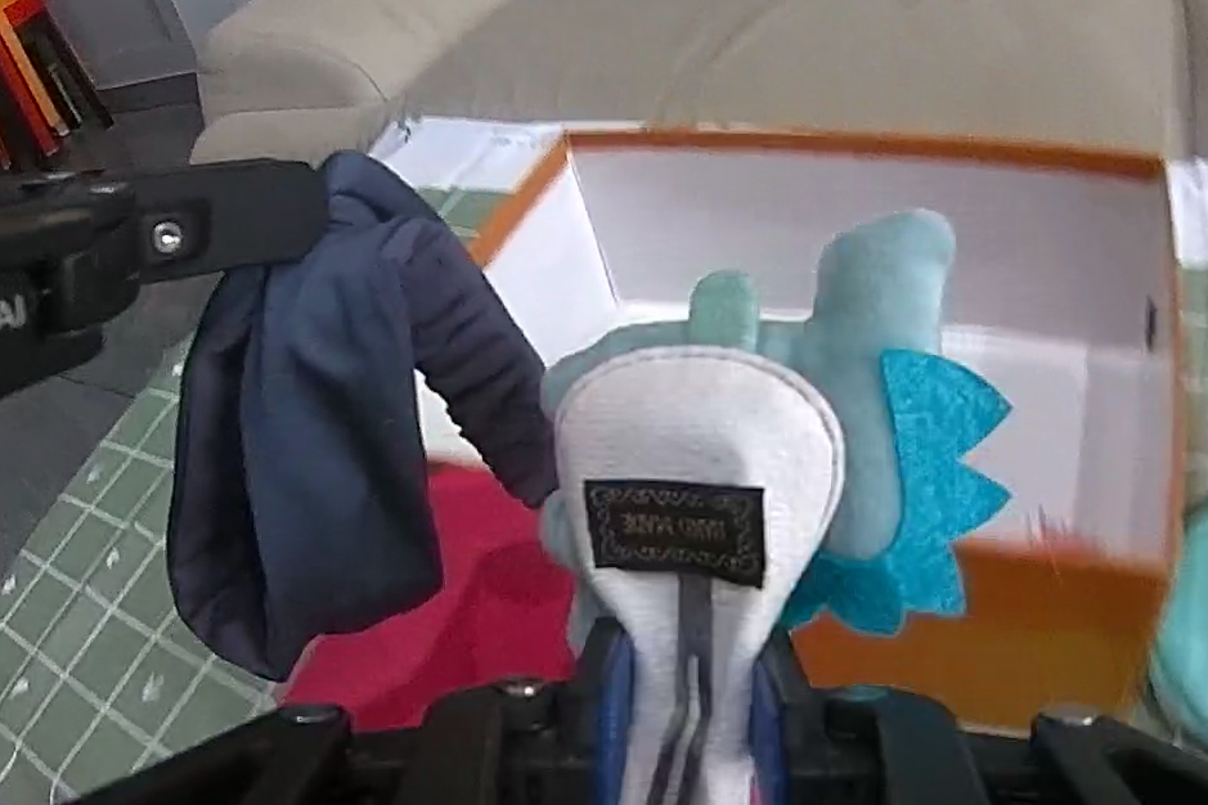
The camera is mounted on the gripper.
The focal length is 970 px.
How broad is the black label? Answer: 0.5in
So how far away from us is the black label in this picture? Answer: 5.1in
